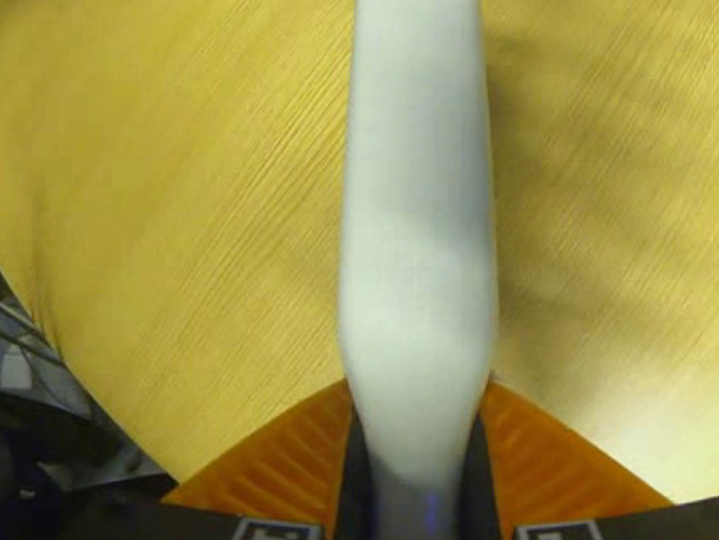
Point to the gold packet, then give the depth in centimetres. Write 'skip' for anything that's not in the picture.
skip

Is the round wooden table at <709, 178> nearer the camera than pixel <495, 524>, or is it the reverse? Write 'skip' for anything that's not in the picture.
pixel <495, 524>

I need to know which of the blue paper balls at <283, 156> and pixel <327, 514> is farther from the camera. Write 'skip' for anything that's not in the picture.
skip

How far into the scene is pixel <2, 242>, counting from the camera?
about 37 cm

